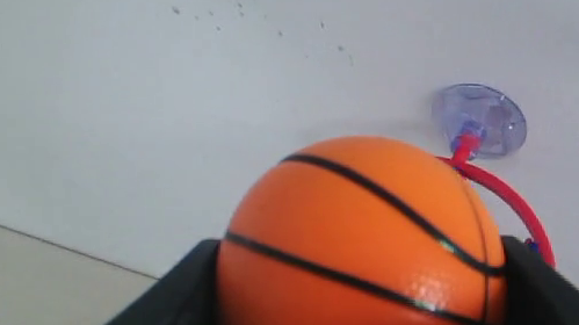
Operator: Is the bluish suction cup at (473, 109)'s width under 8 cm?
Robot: Yes.
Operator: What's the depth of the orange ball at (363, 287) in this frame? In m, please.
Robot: 0.088 m.
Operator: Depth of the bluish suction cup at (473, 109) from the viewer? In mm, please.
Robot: 225 mm.
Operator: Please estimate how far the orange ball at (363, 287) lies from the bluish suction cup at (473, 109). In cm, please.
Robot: 14.8 cm.
